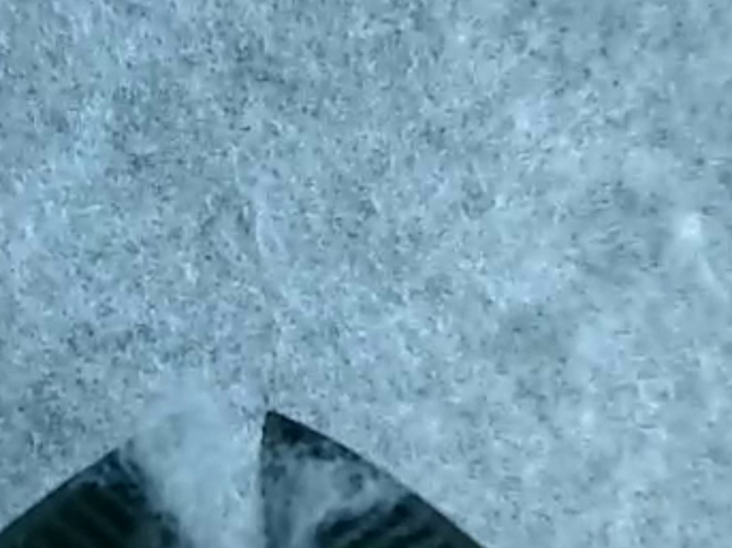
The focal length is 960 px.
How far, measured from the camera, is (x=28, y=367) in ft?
0.478

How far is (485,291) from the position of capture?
0.499ft

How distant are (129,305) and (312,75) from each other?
0.045 meters

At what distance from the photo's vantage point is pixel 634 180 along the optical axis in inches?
6.01

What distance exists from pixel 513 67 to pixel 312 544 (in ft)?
0.257

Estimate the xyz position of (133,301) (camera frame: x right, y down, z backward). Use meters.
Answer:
(-0.036, 0.004, -0.146)

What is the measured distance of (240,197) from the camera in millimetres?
146

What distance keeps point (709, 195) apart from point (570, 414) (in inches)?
1.54

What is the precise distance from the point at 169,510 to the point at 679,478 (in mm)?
83

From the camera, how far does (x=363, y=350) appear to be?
5.94 inches

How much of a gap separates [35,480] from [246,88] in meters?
0.070

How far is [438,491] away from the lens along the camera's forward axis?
0.155 metres

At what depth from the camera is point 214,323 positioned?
14.8cm

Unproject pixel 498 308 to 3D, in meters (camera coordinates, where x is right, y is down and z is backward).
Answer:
(0.020, 0.005, -0.153)

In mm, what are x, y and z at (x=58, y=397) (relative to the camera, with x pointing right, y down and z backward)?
(-48, 19, -147)

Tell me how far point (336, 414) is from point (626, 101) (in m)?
0.064

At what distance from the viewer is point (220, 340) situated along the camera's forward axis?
0.148 metres

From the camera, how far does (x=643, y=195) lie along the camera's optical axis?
15.3 centimetres
